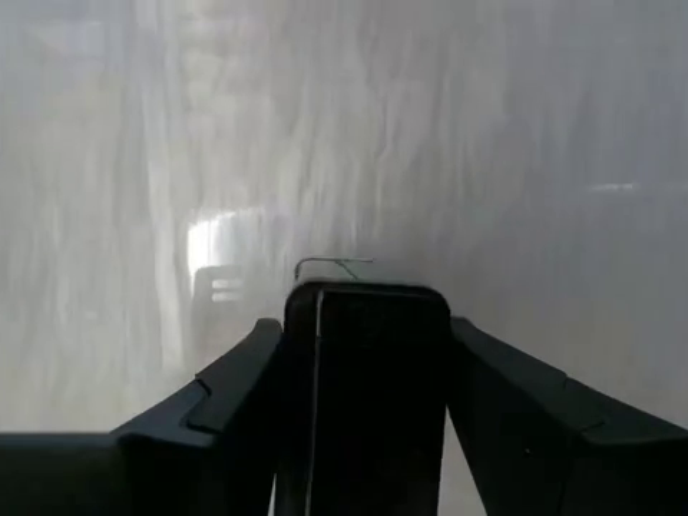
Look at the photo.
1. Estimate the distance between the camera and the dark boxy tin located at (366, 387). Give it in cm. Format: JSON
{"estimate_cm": 9.2}
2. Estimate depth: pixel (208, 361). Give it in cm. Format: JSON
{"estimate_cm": 15.9}
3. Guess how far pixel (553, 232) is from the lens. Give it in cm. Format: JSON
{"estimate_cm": 16.5}
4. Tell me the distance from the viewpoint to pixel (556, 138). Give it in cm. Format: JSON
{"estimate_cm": 16.4}
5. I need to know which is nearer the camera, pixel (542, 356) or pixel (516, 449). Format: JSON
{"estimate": "pixel (516, 449)"}
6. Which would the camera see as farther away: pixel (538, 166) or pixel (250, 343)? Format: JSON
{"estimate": "pixel (538, 166)"}
